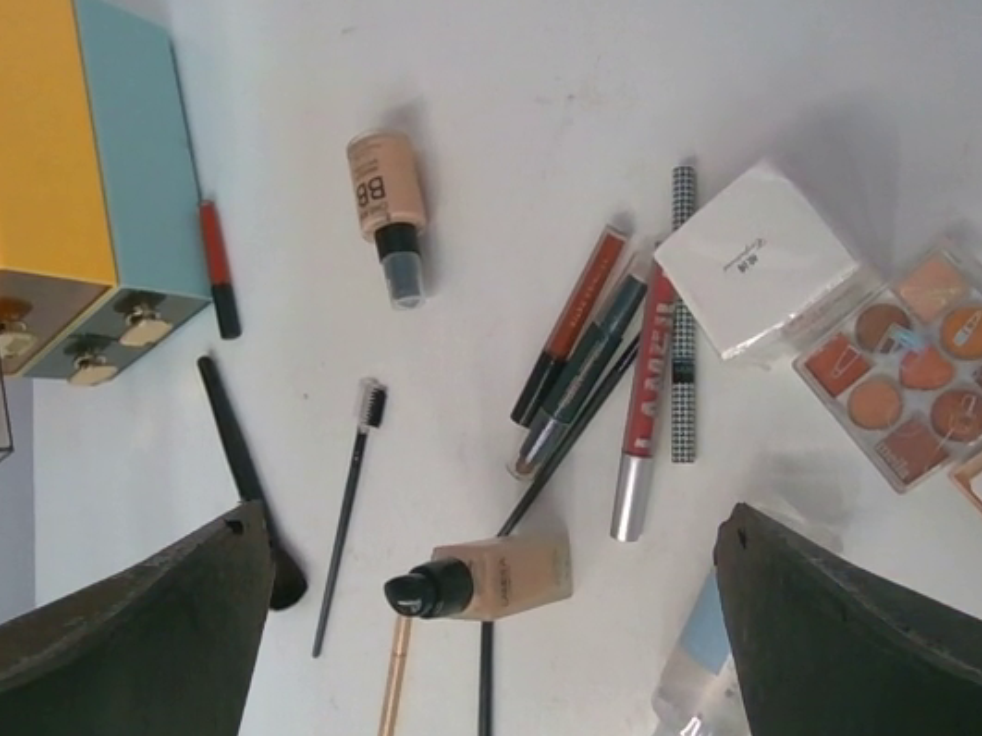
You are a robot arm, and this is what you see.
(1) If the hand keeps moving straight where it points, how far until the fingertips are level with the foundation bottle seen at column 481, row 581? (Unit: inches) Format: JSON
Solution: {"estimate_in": 3.0}
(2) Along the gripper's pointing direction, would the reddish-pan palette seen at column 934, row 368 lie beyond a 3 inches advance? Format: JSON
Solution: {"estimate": true}
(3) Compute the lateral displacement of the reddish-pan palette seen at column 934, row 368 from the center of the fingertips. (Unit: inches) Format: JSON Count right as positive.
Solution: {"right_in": 6.2}
